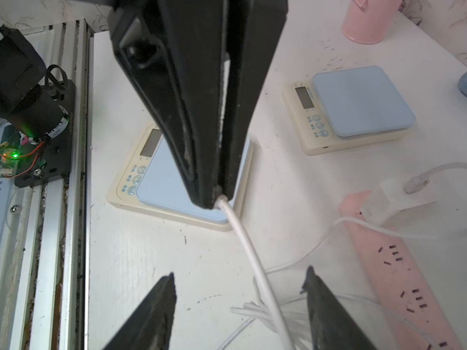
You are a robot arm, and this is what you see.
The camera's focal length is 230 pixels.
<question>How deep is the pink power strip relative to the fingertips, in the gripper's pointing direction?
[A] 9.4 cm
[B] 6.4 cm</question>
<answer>[A]</answer>
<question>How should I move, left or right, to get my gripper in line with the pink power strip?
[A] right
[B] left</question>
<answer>[A]</answer>
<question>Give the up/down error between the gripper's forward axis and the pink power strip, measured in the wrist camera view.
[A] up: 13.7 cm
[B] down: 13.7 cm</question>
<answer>[B]</answer>
